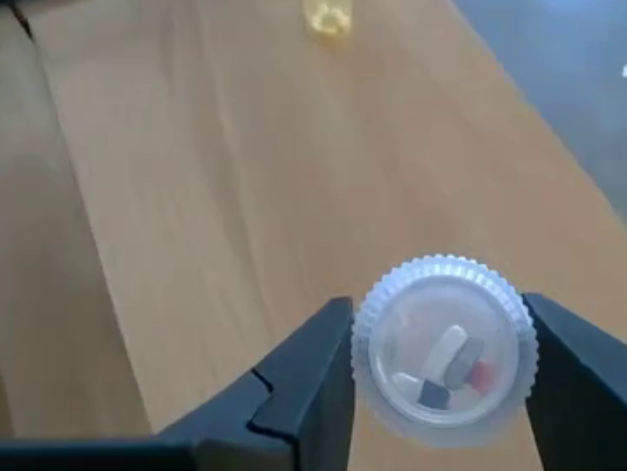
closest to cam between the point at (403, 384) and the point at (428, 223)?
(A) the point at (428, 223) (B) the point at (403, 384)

B

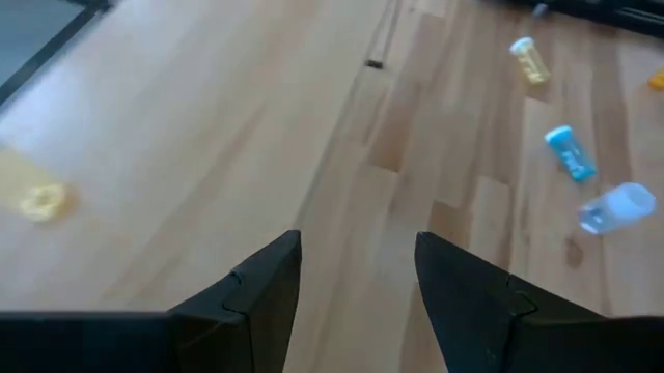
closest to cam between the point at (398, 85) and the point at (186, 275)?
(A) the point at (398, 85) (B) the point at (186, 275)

B

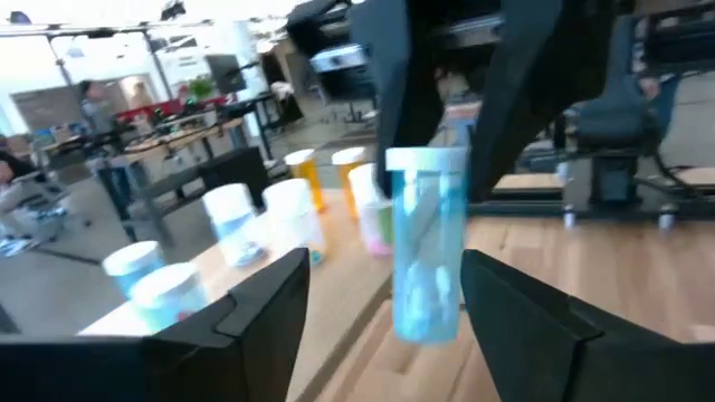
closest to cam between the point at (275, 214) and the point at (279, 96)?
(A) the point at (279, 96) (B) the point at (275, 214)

B

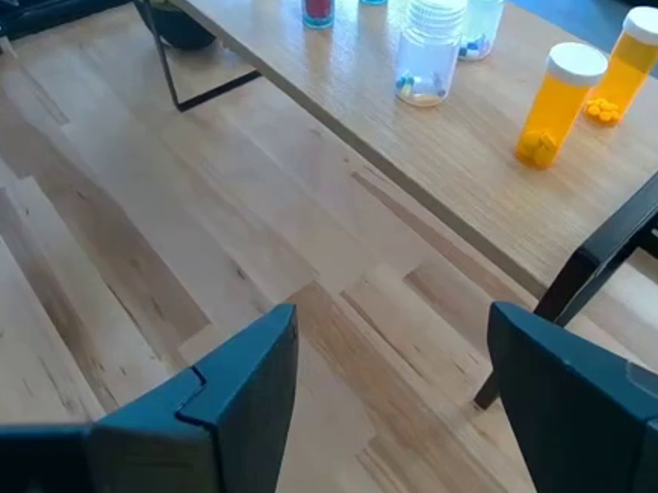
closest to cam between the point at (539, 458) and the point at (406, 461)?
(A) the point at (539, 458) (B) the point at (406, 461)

A

